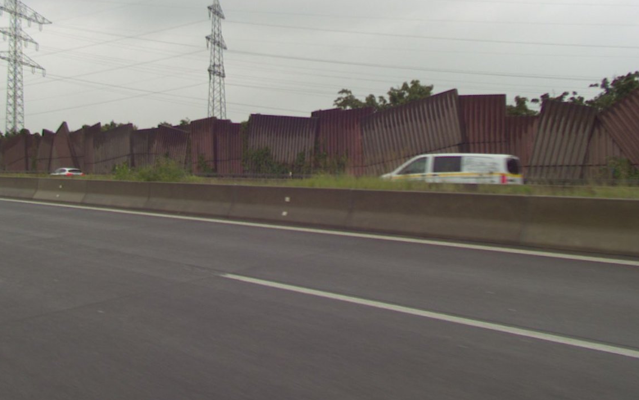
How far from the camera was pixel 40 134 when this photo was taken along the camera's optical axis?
62438mm

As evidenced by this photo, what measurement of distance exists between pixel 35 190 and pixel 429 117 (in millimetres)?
22150

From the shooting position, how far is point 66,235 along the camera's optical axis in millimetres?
11151

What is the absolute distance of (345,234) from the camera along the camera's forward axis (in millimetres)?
11376

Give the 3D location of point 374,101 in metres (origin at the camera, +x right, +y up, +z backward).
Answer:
(4.39, 7.73, -45.33)

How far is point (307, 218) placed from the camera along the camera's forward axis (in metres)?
12.3

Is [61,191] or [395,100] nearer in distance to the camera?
[61,191]

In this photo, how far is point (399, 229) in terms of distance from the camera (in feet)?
35.9

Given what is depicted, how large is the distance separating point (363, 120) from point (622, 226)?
28.0 meters

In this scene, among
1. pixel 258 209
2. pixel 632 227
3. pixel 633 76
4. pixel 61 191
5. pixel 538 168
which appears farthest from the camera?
pixel 633 76

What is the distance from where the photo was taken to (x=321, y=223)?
1207cm

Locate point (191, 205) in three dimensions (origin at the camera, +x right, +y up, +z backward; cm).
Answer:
(-340, -13, -1479)

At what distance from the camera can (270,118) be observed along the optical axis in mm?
41486

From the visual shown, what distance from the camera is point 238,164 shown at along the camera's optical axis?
43.9 meters

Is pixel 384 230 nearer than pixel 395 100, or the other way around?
pixel 384 230

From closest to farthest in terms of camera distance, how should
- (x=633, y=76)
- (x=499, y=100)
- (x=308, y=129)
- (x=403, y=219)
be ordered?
1. (x=403, y=219)
2. (x=499, y=100)
3. (x=633, y=76)
4. (x=308, y=129)

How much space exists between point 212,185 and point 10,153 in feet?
205

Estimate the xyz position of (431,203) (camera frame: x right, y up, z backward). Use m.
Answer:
(2.07, -0.06, -10.71)

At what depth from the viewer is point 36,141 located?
210ft

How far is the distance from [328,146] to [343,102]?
8.89m

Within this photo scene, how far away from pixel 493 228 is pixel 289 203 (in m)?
4.64

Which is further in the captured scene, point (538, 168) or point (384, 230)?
point (538, 168)

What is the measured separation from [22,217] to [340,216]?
350 inches
